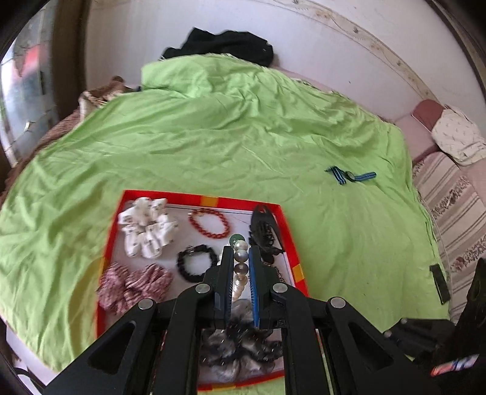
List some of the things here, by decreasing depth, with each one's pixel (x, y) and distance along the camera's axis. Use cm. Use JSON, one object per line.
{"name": "red bead bracelet", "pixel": [203, 211], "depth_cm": 29.7}
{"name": "red tray", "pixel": [198, 200], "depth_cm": 29.1}
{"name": "black bead bracelet", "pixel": [190, 250], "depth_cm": 23.9}
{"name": "pink scrunchie", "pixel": [119, 290], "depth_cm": 15.5}

